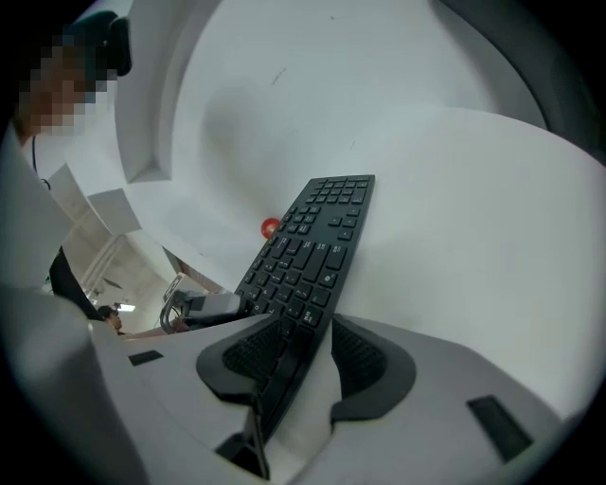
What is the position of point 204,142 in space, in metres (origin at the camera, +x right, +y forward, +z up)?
(-0.337, 0.363, 0.338)

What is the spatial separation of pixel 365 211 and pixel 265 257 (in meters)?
0.129

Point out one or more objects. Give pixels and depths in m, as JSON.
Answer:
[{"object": "keyboard", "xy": [317, 238], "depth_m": 0.155}]

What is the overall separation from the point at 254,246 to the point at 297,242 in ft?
1.996

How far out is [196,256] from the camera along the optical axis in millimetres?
585

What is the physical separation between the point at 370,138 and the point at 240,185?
1.422 feet

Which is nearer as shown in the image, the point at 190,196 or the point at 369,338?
the point at 369,338

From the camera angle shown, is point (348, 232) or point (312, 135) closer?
point (348, 232)

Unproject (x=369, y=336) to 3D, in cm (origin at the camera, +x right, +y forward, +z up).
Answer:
(3.6, 6.8, -5.3)

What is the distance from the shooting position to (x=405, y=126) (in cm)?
22.5

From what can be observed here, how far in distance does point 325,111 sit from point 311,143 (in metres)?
0.084

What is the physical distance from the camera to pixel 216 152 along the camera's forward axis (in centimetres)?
38.5

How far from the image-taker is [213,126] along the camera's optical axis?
319mm

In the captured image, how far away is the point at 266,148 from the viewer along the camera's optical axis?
352mm

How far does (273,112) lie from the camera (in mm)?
276

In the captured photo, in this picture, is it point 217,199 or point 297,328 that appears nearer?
point 297,328

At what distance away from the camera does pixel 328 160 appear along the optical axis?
342mm

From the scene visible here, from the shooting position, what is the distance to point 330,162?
13.55 inches
